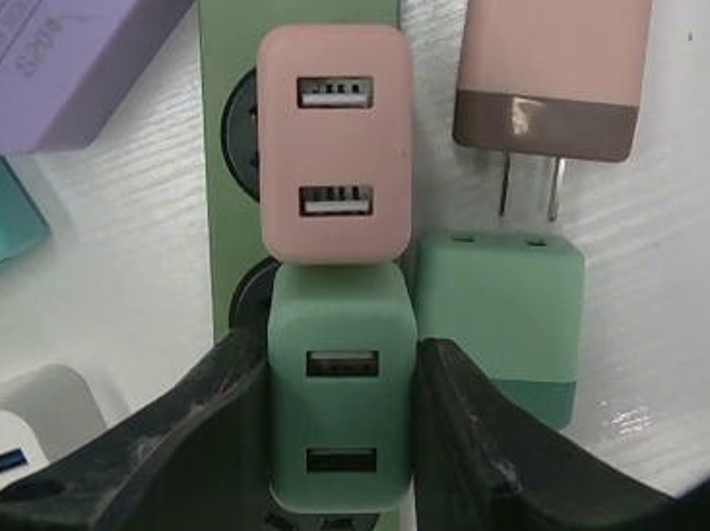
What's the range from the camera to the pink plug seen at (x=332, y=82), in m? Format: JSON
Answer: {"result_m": 0.126}
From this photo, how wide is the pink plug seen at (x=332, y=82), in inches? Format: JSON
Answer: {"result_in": 1.0}
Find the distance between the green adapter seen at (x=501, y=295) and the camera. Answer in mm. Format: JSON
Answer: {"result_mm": 181}
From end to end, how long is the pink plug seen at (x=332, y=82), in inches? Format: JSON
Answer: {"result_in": 1.5}
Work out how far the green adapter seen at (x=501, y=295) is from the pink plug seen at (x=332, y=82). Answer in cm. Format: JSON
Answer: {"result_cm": 7.8}
